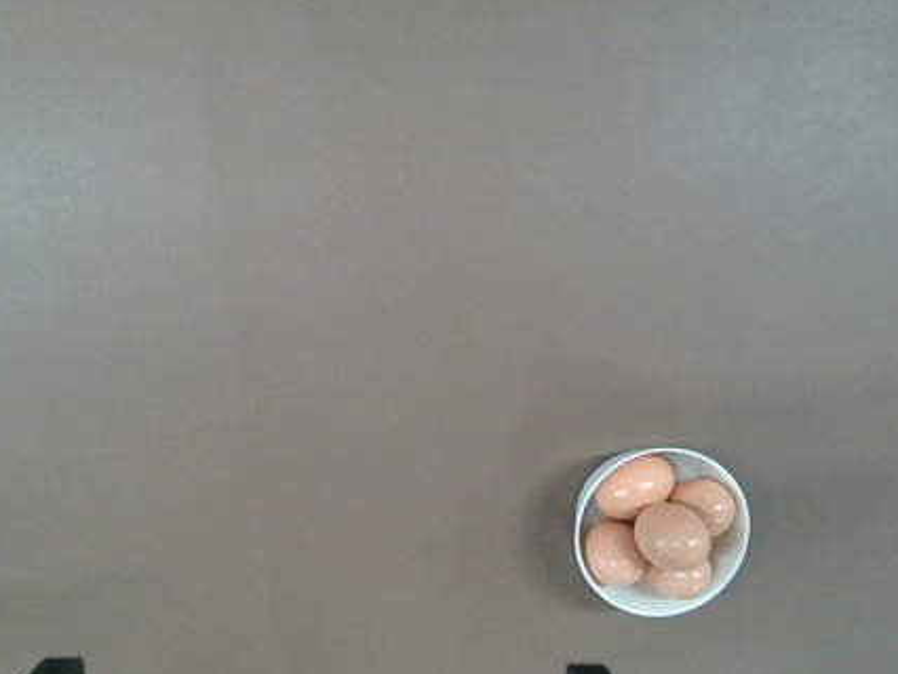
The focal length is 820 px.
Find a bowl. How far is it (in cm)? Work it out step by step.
Position in the image: (692, 464)
Opposite edges: (574, 531), (749, 531)
Span in the image = 749 - 574 = 175 px
Real span ≈ 11.9 cm
Distance from the camera = focal length × real span / span in the image = 820 × 11.9 / 175 = 55.8 cm
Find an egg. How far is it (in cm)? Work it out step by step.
Position in the image: (646, 481)
Opposite edges: (600, 508), (671, 466)
Span in the image = √((671 - 600)² + (508 - 466)²) = 82 px
Real span ≈ 5.6 cm
Distance from the camera = focal length × real span / span in the image = 820 × 5.6 / 82 = 56.0 cm
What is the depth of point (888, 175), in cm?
55.5
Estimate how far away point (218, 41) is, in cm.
53.7
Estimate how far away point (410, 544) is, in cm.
59.3
